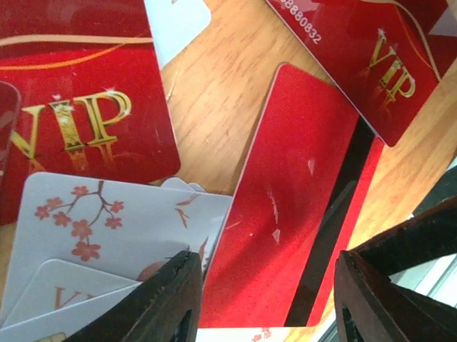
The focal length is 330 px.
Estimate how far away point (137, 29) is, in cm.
7.6
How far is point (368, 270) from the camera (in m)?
0.079
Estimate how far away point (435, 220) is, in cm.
7.4
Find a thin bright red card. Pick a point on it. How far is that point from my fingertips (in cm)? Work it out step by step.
Where the fingertips would meet: at (267, 269), depth ≈ 9.5 cm
Thin bright red card: at (271, 243), depth ≈ 10.9 cm
Ahead = object depth - fingertip depth = 10.9 - 9.5 = 1.4 cm
Right of the fingertips ≈ 0.1 cm
Down from the fingertips ≈ -0.4 cm
Straight-line distance = sqrt(ahead^2 + right^2 + down^2) = sqrt(1.4^2 + 0.1^2 + (-0.4)^2) = 1.5 cm
